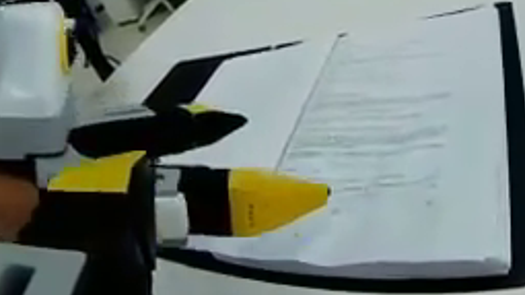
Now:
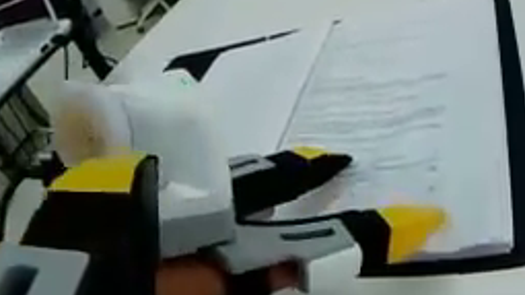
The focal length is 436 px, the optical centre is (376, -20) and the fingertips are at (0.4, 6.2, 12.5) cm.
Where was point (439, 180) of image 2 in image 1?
[439, 198]
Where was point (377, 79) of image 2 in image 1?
[381, 95]
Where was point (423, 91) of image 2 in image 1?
[426, 110]
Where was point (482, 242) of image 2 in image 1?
[481, 262]
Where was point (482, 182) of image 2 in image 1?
[482, 202]
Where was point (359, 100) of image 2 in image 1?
[361, 115]
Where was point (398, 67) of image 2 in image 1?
[402, 84]
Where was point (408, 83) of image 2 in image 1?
[412, 101]
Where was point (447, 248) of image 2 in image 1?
[446, 267]
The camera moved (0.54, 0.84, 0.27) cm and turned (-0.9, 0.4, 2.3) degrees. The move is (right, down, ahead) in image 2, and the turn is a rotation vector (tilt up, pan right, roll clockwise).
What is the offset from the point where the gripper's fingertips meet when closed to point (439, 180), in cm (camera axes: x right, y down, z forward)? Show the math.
Match in image 1: (439, 198)
Lens distortion: too large to triangulate
Depth ~ 25.4 cm
Right of the camera ~ 4.0 cm
Down from the camera ~ 12.6 cm
From the fingertips = (right, down, depth) - fingertips = (4.0, 12.6, 25.4) - (0.4, 6.2, 12.5) = (3.6, 6.4, 12.9) cm
Is that point where the fingertips would close? no
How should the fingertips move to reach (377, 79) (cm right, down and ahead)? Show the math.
Match in image 1: (381, 95)
Lens distortion: small
With the camera's turn undone = (381, 95) rotated by (0.9, -0.4, -2.3) degrees = (382, 87)
Shift in y = 87 - 79 = 8 px, too small to triangulate
Depth ~ 37.9 cm
Right of the camera = (x - centre x) * depth / focal length = (377 - 376) * 37.9 / 436 = 0.1 cm
Down from the camera = (y - centre y) * depth / focal length = (79 - (-20)) * 37.9 / 436 = 8.6 cm
From the fingertips = (right, down, depth) - fingertips = (0.1, 8.6, 37.9) - (0.4, 6.2, 12.5) = (-0.3, 2.4, 25.4) cm
Is that point where the fingertips would close? no
